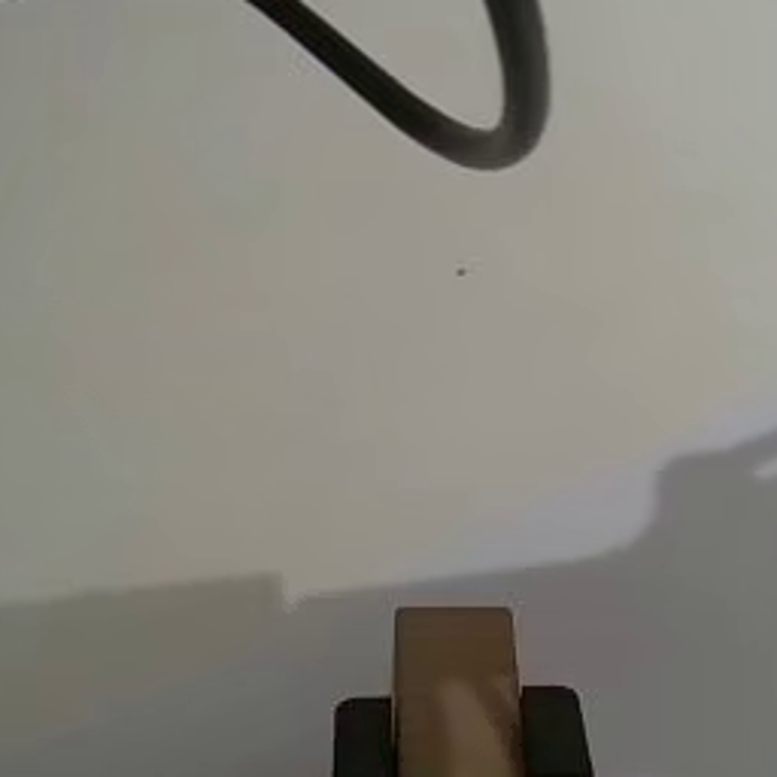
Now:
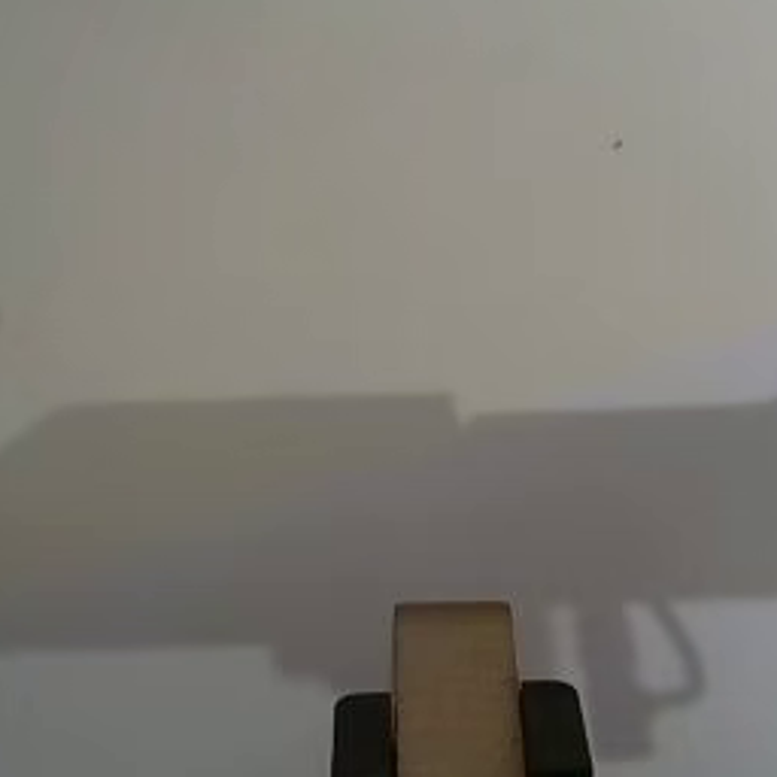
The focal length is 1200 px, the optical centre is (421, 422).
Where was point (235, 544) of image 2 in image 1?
[46, 769]
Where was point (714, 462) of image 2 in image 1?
[554, 629]
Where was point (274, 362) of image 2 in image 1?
[97, 550]
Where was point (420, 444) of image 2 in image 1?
[246, 634]
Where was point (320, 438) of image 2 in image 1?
[141, 635]
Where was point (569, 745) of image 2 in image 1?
on the gripper
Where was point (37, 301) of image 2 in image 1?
out of view
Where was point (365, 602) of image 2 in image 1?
out of view
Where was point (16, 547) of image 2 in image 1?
out of view
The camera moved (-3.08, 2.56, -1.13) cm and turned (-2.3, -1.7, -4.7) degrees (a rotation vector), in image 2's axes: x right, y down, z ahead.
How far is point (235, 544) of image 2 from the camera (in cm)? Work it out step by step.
Same point in image 1: (46, 769)
Lens distortion: small
With the camera's turn undone = (46, 769) rotated by (2.3, 1.7, 4.7) degrees = (64, 685)
Shift in x = 64 − 235 = -171 px
Pixels from centre = 64 − 421 = -357 px
Depth = (focal length × move right − pixels from centre × move ahead) / shift = (1200 × (-3.08) − (-357) × (-1.13)) / (-171) = (-3696 − 403.41) / (-171) = -4099.41 / (-171) = 24.0 cm
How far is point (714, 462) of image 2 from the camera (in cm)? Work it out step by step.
Same point in image 1: (554, 629)
Lens distortion: small
With the camera's turn undone = (554, 629) rotated by (2.3, 1.7, 4.7) degrees = (574, 592)
Shift in x = 574 − 714 = -140 px
Pixels from centre = 574 − 421 = 153 px
Depth = (focal length × move right − pixels from centre × move ahead) / shift = (1200 × (-3.08) − 153 × (-1.13)) / (-140) = (-3696 − (-172.89)) / (-140) = -3523.11 / (-140) = 25.2 cm
